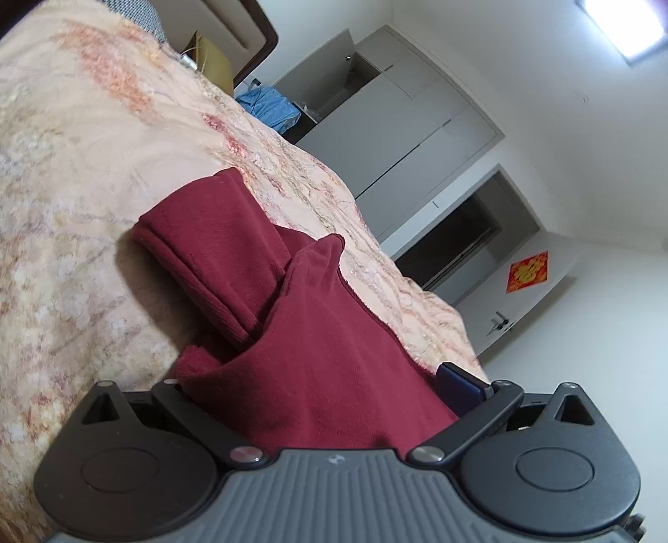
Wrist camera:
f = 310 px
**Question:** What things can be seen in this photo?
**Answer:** Dark red cloth, patterned bedspread, headboard, blue item, cabinets, door, ceiling light, gripper

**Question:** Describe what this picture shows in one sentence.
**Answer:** A gripper is in front of a dark red piece of fabric lying on a patterned bedspread, with grey cabinets and an open door in the tilted background.

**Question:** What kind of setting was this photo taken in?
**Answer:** It was taken in a bedroom.

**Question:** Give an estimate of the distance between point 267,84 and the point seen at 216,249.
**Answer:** It's about 292 centimeters.

